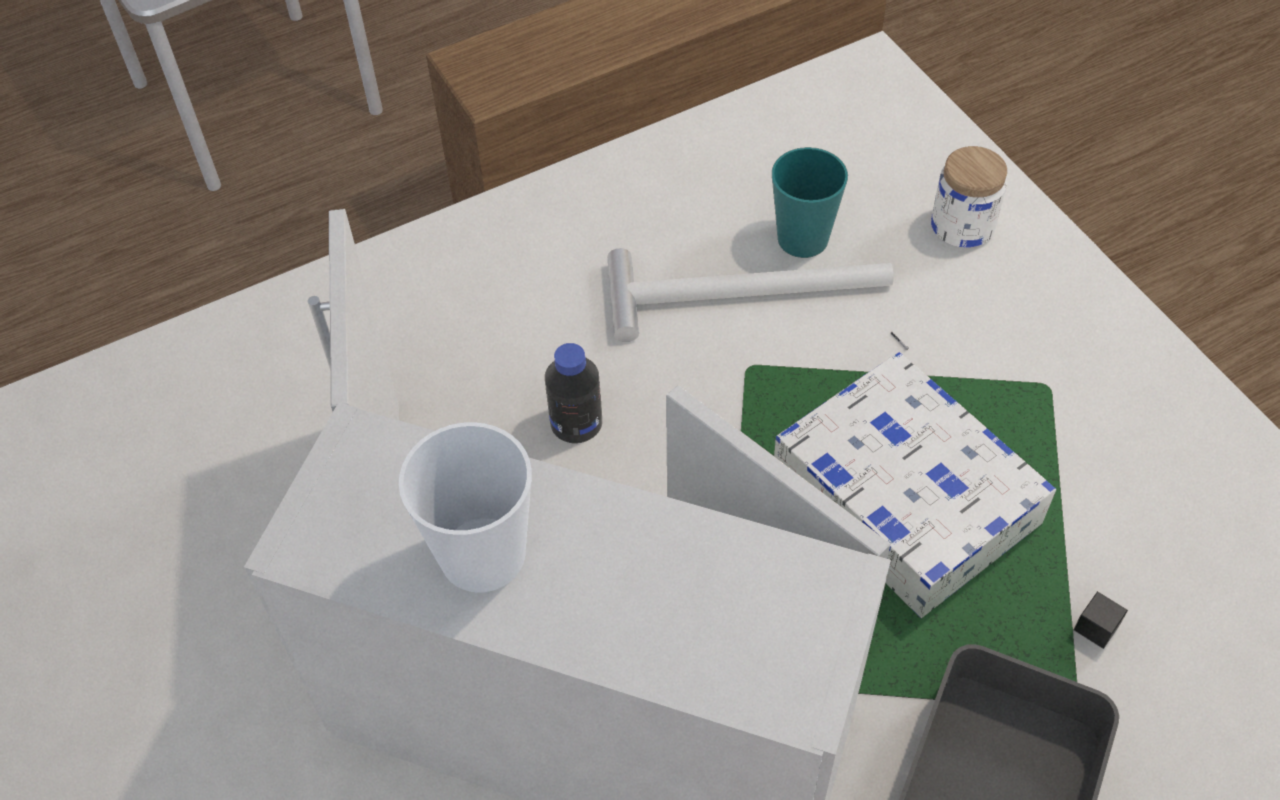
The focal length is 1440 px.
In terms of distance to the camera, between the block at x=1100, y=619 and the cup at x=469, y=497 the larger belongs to the block.
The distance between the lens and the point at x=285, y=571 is 1.04 meters.
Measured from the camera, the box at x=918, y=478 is 1.35 meters away.
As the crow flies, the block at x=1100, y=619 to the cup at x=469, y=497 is 0.61 meters.
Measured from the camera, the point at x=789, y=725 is 0.96 meters away.
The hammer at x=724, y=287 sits 1.54 meters from the camera.
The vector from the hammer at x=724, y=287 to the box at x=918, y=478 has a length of 0.32 meters.
